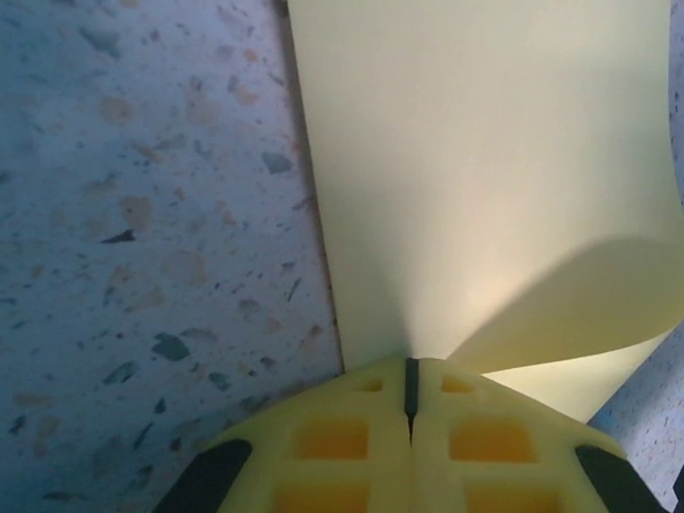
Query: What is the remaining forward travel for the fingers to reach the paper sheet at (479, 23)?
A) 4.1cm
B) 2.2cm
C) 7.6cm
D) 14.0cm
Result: B
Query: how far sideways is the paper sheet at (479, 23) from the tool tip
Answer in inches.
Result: 0.4in right
